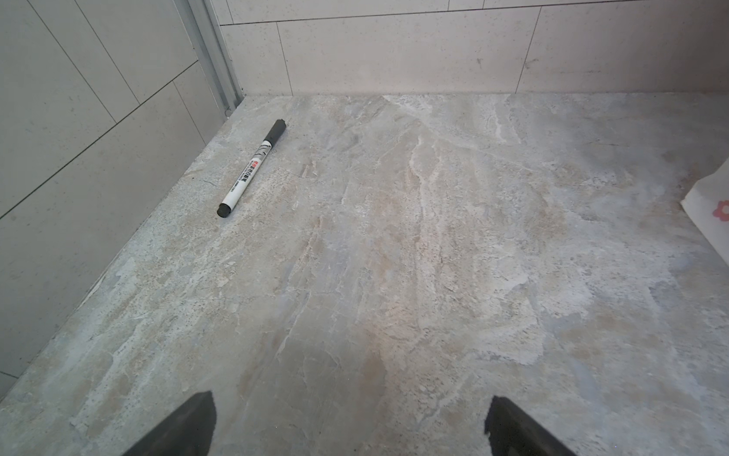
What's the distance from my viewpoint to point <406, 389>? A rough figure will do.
16 cm.
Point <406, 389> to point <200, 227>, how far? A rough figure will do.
21 cm.
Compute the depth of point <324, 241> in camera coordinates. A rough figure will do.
23 cm.
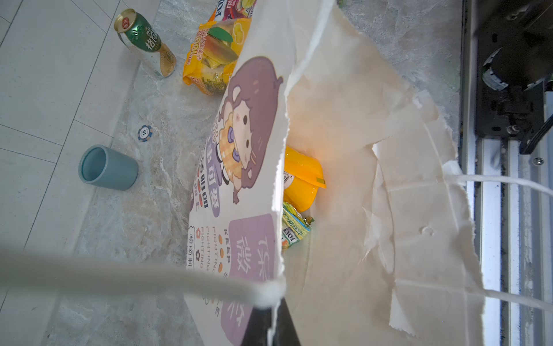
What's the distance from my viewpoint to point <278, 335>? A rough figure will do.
7 cm.
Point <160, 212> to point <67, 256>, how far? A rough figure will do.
26 cm.
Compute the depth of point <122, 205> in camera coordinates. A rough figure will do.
44 cm.
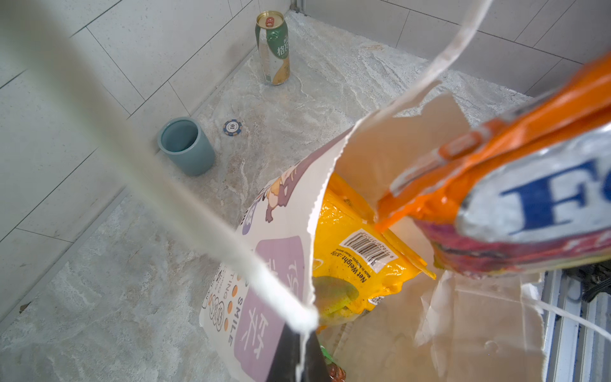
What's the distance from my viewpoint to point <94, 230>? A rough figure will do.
40 cm.
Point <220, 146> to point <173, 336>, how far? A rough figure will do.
33 cm.
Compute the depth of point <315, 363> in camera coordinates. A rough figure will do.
7 cm.
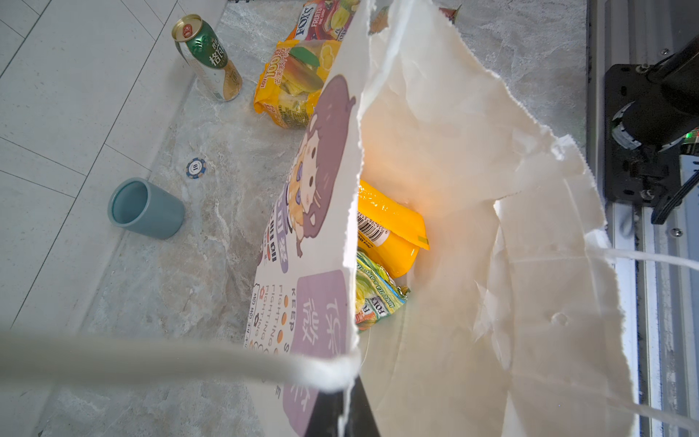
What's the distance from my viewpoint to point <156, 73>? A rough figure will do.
49 cm.
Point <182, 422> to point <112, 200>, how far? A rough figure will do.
33 cm.
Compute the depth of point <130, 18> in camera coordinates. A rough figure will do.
44 cm.
